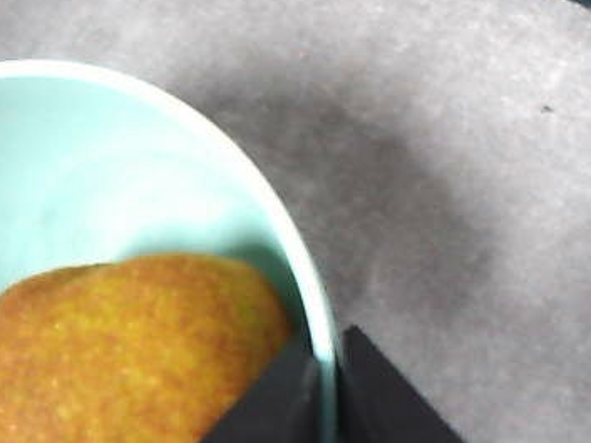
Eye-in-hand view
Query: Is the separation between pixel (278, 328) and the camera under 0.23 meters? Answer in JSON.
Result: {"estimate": true}
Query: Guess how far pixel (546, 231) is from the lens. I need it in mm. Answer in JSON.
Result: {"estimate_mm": 160}
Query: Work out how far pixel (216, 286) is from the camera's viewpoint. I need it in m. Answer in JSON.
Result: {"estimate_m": 0.136}
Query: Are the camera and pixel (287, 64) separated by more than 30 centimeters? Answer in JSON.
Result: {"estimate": false}
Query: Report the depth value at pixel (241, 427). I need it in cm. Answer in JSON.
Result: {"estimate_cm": 9.1}
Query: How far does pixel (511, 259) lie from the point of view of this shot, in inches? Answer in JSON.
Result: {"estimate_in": 6.3}
